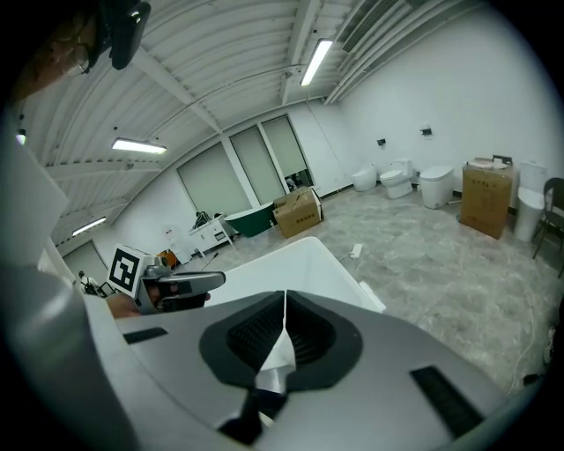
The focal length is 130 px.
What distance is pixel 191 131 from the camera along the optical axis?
225.1 centimetres

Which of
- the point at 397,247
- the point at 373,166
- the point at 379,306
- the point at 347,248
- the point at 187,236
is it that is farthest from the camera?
the point at 187,236

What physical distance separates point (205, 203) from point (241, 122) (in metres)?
2.358

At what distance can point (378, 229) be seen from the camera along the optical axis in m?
1.517

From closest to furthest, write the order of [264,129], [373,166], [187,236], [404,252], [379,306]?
[379,306], [404,252], [373,166], [264,129], [187,236]

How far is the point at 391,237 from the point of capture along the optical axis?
128.7 cm

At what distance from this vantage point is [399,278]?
0.849 meters

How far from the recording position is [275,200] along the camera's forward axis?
10.578ft

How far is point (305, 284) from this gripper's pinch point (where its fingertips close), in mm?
998

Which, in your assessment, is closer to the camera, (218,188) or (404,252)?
(404,252)

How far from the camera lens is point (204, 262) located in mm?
2926

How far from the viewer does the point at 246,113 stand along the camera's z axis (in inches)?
100.05

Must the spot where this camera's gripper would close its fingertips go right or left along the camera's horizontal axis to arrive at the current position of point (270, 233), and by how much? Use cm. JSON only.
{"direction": "left", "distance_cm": 27.5}

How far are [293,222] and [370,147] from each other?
269.1cm

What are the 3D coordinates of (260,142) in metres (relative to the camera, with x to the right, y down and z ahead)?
(-0.616, -2.177, 3.111)

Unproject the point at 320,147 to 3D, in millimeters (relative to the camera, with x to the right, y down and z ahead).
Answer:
(976, -2112, 3227)

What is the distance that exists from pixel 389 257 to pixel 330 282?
0.882 meters

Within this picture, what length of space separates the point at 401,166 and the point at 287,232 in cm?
241.3

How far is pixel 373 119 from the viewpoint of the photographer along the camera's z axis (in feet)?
6.868

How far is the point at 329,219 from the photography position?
235.4 centimetres

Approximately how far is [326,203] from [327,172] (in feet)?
3.137

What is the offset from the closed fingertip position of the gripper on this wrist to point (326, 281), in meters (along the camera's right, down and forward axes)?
(0.251, 0.267, 0.608)

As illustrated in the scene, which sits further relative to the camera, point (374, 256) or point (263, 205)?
point (263, 205)

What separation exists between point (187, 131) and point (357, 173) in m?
4.023

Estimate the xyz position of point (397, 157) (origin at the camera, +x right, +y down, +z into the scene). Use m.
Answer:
(2.295, -1.386, 2.025)

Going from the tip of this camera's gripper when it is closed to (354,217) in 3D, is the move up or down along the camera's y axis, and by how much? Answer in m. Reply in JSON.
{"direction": "up", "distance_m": 0.197}

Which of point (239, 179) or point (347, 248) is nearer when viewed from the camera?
point (347, 248)
